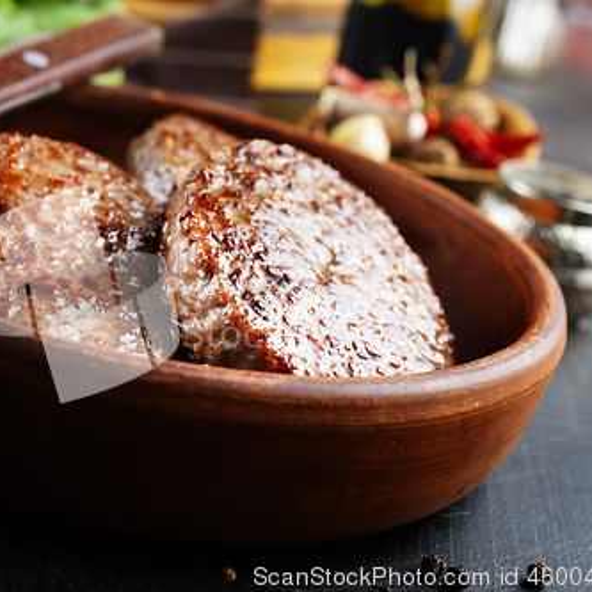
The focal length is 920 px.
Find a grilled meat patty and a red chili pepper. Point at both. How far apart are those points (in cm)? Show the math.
Grilled meat patty: pixel (297, 272), depth ≈ 23.5 cm
Red chili pepper: pixel (475, 143), depth ≈ 45.5 cm
Offset across the image ≈ 13.5 cm
Depth offset = 45.5 - 23.5 = 22.0 cm
Straight-line distance = sqrt(offset across the image^2 + depth offset^2) = sqrt(13.5^2 + 22.0^2) = 25.8 cm
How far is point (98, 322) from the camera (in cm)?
22.6
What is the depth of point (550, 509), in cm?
25.6
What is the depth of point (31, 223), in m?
0.240
